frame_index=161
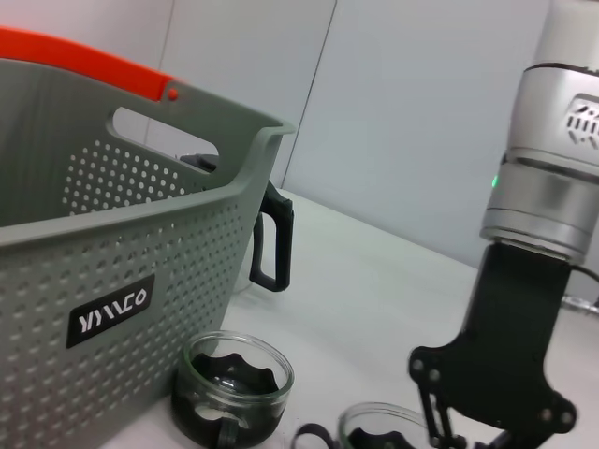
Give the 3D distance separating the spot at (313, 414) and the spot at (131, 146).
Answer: Around 26.5cm.
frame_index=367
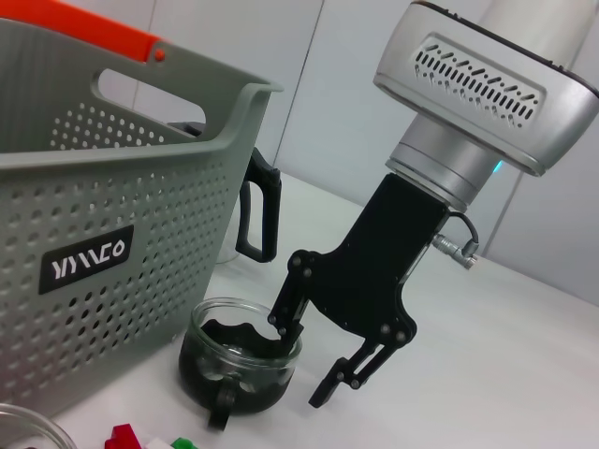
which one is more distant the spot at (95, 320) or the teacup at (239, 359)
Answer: The teacup at (239, 359).
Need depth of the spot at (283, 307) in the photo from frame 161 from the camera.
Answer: Around 57.7cm.
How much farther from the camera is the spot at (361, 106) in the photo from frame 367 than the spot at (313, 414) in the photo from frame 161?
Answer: 51.7cm.
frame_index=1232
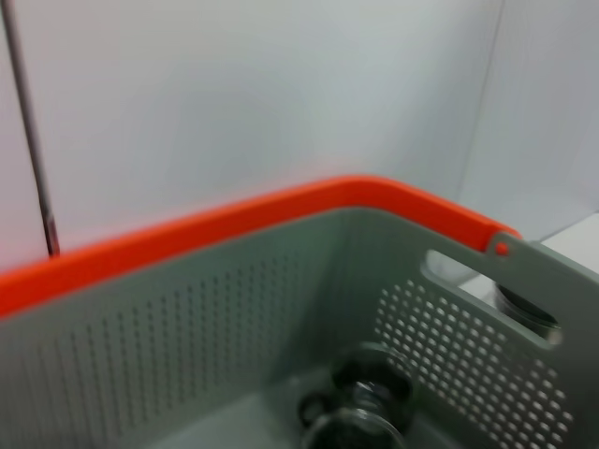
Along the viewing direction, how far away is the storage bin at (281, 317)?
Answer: Around 46.5cm.
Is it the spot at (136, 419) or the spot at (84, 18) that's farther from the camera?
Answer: The spot at (136, 419).
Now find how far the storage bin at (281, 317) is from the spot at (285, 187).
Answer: Around 11.3cm.
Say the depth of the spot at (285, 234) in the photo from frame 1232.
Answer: Around 42.5cm.
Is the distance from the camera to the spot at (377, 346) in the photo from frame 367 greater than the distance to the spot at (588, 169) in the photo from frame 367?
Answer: No.
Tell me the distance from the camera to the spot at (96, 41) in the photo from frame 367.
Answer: Around 47.0cm.
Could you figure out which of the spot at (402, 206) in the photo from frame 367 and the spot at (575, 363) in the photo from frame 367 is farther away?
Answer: The spot at (575, 363) in the photo from frame 367.
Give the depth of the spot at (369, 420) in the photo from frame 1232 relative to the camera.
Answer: Around 41.9cm.
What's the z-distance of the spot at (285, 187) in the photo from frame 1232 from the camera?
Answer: Around 42.1cm.
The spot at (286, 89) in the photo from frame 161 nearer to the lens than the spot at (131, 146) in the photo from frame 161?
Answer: No.
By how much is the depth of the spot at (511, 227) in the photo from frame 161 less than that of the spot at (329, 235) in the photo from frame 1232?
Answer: 14.2cm.
